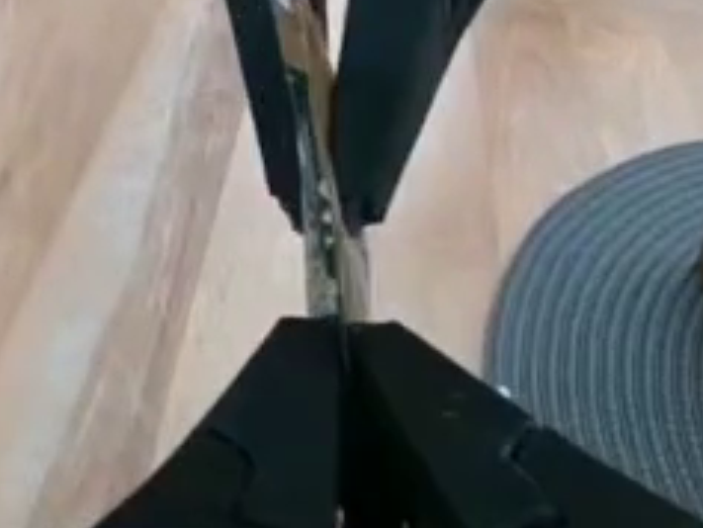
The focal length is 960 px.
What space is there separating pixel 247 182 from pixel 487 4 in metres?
0.20

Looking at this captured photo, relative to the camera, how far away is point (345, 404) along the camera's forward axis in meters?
0.09

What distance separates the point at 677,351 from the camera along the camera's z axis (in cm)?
30.4

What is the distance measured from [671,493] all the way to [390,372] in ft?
0.63

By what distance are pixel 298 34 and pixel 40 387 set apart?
0.17 metres

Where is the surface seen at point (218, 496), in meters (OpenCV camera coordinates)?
(-0.009, 0.015, 0.066)

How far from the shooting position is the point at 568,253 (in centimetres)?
32.9

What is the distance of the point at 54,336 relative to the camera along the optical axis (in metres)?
0.26

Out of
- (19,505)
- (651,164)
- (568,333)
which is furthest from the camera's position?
(651,164)

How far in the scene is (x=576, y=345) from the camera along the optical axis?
0.30 meters

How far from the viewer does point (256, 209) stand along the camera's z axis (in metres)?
0.32

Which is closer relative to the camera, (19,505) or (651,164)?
(19,505)

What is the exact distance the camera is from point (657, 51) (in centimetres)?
46.5

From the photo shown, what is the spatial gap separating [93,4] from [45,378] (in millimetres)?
216

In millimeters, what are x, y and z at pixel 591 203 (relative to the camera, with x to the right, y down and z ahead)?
(84, -22, 356)

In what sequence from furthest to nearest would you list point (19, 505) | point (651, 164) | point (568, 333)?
point (651, 164) → point (568, 333) → point (19, 505)

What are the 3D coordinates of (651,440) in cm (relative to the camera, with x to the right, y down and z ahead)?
(7.9, 4.6, 27.4)

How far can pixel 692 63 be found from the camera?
1.508 feet

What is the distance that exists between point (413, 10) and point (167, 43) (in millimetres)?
293

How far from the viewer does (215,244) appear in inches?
11.93

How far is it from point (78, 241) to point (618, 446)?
16.4 cm

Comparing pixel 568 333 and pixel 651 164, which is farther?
pixel 651 164
